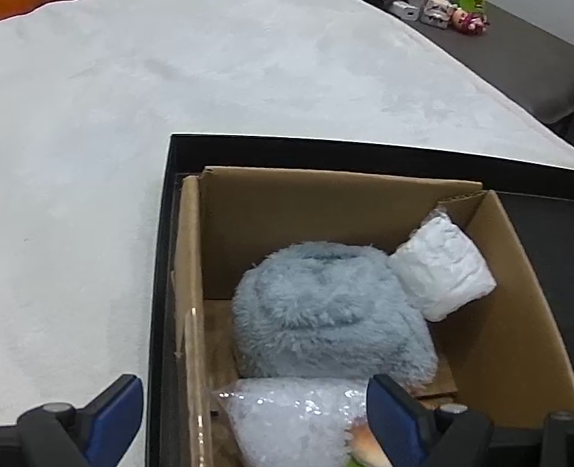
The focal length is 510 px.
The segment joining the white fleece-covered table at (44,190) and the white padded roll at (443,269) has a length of 28.5 cm.
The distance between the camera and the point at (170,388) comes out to 24.3 cm.
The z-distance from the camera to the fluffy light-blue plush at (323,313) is 20.6 cm.
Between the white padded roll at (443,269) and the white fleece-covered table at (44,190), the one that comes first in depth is the white padded roll.
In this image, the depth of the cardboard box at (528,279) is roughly 21.8 cm.
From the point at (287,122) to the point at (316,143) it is 9.0 cm.
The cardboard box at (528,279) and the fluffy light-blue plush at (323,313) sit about 9.9 cm from each other.
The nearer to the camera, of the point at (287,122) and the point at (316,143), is the point at (316,143).
